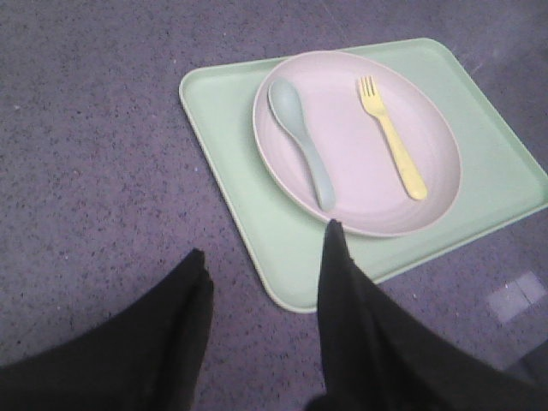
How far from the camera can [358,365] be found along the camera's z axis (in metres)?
0.09

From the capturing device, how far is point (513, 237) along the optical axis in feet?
1.47

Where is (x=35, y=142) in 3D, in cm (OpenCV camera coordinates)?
(-20.0, -3.7, 35.4)

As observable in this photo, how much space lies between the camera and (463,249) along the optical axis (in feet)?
1.39

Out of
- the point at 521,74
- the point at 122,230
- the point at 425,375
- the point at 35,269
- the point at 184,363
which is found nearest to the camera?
the point at 425,375

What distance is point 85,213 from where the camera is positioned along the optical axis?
336 millimetres

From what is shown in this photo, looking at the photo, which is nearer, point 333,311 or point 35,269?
point 333,311

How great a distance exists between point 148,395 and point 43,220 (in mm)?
301

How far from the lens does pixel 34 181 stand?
1.108ft

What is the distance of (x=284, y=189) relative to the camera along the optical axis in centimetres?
36.7

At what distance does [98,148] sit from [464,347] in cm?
36.4

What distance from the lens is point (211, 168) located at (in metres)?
0.38

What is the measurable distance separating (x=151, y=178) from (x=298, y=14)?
303 mm

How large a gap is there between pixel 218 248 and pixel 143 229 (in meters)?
0.06

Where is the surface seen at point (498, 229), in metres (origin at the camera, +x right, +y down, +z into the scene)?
(0.238, 0.046, 0.449)

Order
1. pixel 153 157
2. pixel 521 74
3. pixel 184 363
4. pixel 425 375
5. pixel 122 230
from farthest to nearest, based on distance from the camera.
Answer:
pixel 521 74
pixel 153 157
pixel 122 230
pixel 184 363
pixel 425 375

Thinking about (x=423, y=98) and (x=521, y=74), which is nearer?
(x=423, y=98)

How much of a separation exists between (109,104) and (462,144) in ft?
1.28

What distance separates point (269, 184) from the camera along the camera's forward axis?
39.4 centimetres

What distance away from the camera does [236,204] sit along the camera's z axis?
37.4cm

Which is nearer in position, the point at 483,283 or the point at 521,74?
the point at 483,283

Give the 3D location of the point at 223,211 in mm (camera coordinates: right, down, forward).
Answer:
(-46, 22, 370)

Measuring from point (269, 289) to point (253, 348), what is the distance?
4.4 cm
